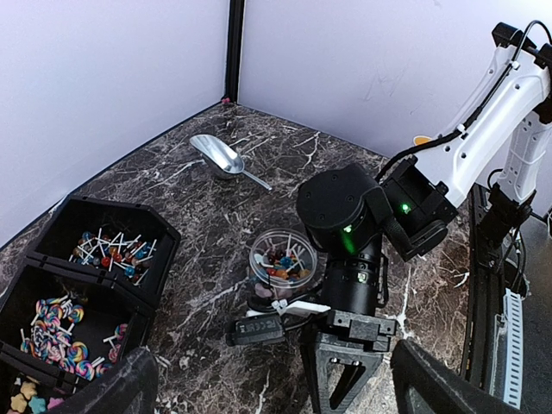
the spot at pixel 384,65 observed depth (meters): 0.618
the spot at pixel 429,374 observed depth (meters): 0.066
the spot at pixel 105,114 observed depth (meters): 0.510
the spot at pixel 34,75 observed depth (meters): 0.339
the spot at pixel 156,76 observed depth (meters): 0.589
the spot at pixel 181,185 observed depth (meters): 0.526
